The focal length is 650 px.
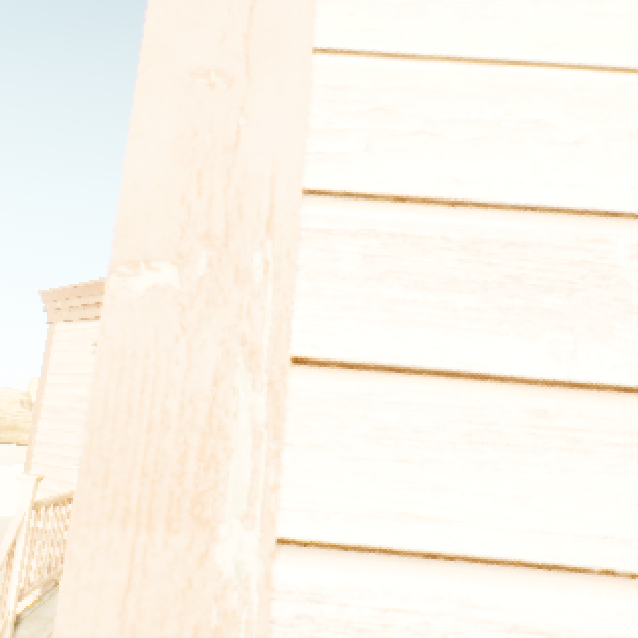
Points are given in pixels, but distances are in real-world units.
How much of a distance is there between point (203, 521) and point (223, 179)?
0.32 metres

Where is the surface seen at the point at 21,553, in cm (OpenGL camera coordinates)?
(-221, -171, -473)

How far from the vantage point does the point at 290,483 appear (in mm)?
609

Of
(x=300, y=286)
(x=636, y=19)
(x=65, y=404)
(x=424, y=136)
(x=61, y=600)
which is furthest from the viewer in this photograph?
(x=65, y=404)

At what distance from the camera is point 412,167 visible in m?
0.68

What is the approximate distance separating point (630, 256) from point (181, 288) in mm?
445

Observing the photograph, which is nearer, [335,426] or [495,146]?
[335,426]

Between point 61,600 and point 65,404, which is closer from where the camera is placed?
point 61,600

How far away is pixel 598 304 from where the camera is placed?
0.67m

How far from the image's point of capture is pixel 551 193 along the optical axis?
0.69 m

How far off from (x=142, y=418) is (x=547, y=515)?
373 millimetres

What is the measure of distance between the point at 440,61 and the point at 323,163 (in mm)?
177

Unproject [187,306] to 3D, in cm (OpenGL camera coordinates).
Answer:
(-13, 1, -60)

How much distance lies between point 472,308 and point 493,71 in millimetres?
264

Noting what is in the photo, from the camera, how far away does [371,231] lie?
66 centimetres

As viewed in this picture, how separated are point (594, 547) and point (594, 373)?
15 centimetres

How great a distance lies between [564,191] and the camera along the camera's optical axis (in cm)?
69

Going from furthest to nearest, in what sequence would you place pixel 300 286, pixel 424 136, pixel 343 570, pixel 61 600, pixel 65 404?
pixel 65 404, pixel 424 136, pixel 300 286, pixel 343 570, pixel 61 600

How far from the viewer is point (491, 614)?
61 cm

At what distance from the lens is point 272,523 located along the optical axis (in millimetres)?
577

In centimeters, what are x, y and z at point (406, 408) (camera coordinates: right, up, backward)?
(8, -8, -63)

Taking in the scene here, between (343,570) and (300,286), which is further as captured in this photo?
(300,286)

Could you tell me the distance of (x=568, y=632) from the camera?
62 cm
